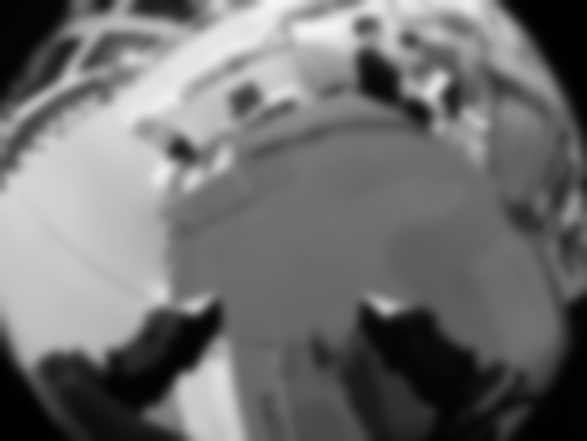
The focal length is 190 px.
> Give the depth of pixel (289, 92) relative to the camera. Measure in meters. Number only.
1.579
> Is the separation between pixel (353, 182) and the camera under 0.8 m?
yep
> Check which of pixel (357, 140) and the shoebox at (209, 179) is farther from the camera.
pixel (357, 140)
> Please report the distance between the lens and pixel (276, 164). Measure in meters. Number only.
0.647
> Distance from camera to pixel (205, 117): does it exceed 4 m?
nope
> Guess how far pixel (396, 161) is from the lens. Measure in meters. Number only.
0.453
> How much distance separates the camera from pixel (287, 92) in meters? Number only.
1.597
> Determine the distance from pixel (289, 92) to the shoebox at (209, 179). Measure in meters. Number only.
1.622
